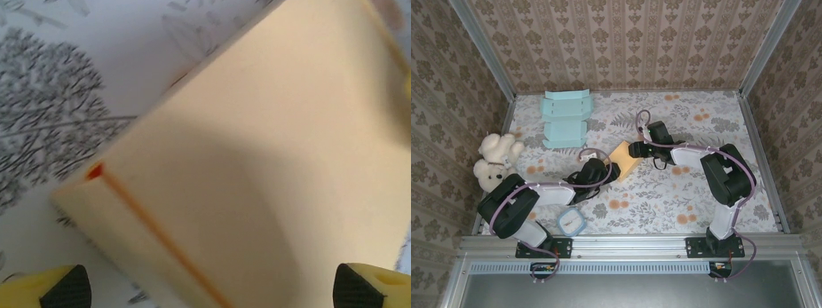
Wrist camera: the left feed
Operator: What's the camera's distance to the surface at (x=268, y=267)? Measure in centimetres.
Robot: 9.6 cm
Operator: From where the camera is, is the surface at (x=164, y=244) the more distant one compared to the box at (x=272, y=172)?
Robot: No
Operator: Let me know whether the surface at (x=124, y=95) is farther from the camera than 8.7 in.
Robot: No
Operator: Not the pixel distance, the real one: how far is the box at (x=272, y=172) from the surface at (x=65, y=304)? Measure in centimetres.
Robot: 6.5 cm
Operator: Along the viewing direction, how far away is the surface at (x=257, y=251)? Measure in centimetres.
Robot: 9.5 cm
